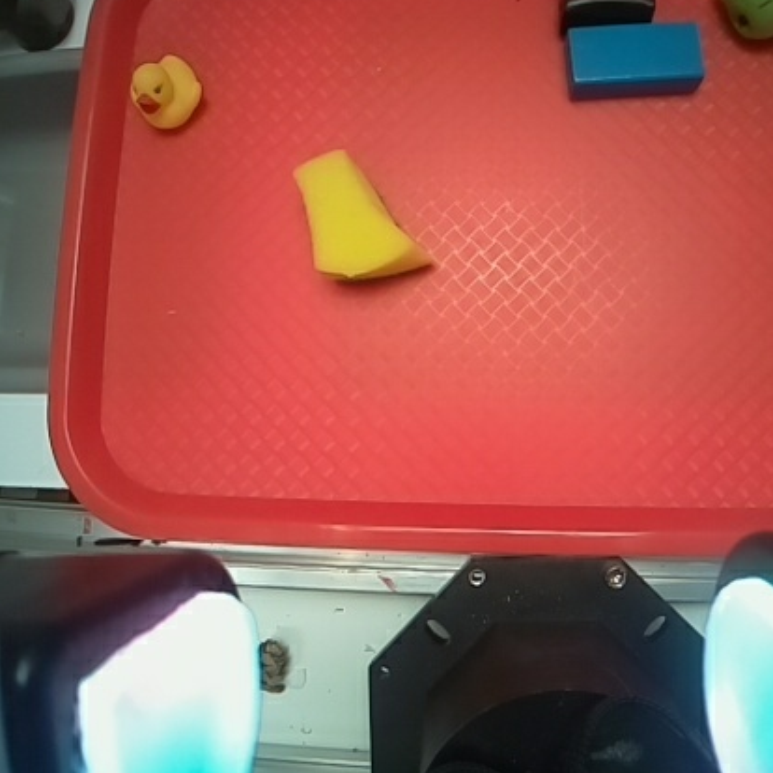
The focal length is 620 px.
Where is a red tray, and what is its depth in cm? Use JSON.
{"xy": [510, 454], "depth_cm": 27.9}
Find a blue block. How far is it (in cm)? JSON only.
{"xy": [635, 60], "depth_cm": 27.9}
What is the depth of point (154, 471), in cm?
28.6
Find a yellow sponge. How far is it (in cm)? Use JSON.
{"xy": [357, 217], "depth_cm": 26.2}
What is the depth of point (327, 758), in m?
0.28
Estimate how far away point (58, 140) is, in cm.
31.2
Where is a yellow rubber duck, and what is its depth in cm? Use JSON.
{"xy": [167, 94], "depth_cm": 28.2}
